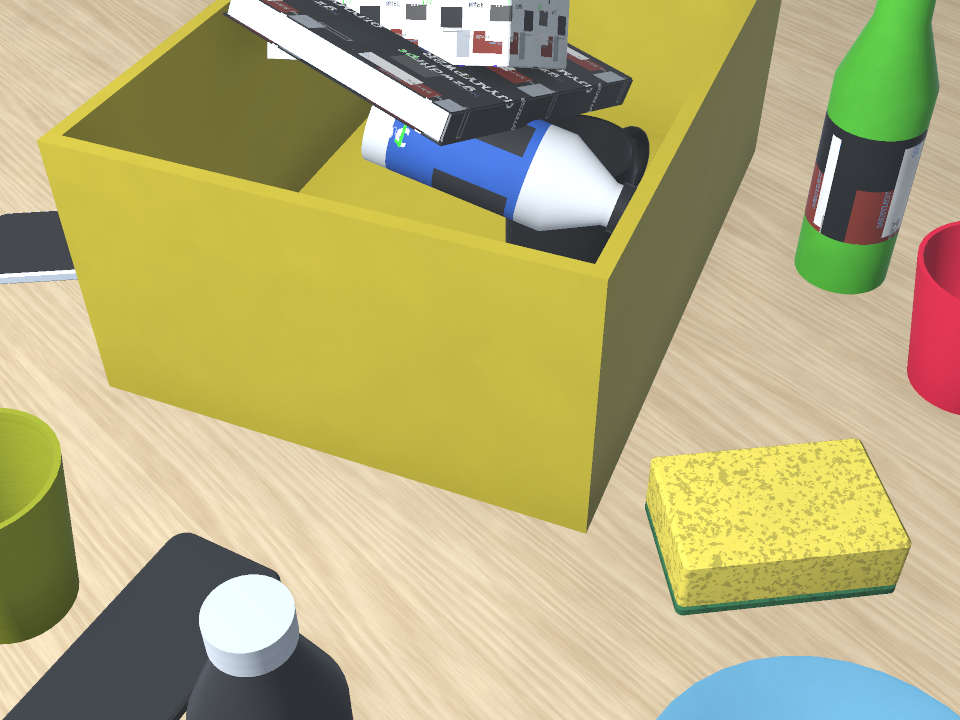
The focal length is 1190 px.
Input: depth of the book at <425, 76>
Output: roughly 62.1 cm
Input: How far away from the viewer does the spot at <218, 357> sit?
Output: roughly 65.1 cm
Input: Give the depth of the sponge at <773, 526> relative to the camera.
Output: roughly 57.8 cm
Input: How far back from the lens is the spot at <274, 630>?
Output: roughly 36.9 cm
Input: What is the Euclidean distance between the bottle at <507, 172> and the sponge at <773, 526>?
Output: roughly 24.1 cm
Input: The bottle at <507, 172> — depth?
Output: roughly 66.3 cm
